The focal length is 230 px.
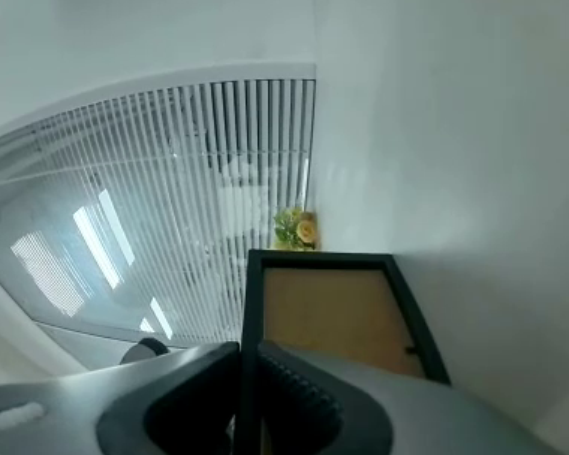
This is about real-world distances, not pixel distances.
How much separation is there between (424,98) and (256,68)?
1.206 ft

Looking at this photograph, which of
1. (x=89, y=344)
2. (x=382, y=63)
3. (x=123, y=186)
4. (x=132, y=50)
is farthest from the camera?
(x=89, y=344)

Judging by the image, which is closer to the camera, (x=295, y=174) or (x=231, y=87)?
(x=231, y=87)

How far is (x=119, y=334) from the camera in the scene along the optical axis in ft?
3.176

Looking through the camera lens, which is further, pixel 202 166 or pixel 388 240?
pixel 202 166

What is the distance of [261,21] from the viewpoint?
0.328 meters

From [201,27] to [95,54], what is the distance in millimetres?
241

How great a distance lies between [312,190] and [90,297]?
1058 mm

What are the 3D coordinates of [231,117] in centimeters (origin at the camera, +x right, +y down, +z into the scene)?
(-11.1, -24.2, 45.6)

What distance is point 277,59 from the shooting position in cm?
37.2

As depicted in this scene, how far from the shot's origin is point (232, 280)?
2.467ft

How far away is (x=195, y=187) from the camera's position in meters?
0.544

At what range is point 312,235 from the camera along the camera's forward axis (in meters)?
0.442

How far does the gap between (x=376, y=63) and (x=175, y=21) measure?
0.392 meters

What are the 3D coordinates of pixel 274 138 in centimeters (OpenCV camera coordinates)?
(-1.9, -20.1, 49.3)

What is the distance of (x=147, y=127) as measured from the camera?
443mm

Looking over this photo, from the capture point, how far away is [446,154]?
0.111 meters

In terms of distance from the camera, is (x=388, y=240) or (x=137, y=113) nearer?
(x=388, y=240)

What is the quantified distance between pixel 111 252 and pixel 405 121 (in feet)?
2.813

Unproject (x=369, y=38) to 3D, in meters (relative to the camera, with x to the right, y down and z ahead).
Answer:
(0.086, -0.177, 0.175)

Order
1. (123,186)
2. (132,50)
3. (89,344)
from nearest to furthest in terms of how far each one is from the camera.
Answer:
(132,50)
(123,186)
(89,344)

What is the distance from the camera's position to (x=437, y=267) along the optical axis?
120 mm

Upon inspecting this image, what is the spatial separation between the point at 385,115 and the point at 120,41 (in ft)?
1.666
